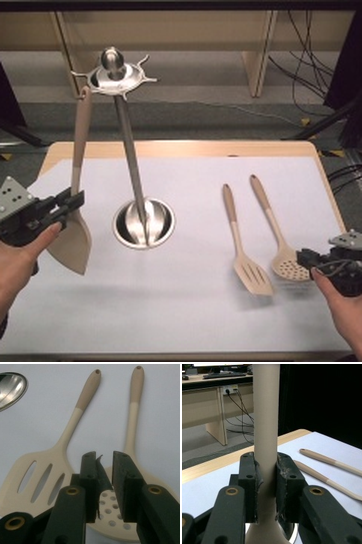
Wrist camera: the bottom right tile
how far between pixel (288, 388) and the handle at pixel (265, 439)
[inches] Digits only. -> 59.4
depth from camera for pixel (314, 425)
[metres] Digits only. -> 1.541
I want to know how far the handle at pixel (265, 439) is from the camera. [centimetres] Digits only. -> 9.0
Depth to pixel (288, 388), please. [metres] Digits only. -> 1.477
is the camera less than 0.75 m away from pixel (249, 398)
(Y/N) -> N.
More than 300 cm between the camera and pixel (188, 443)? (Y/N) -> N.
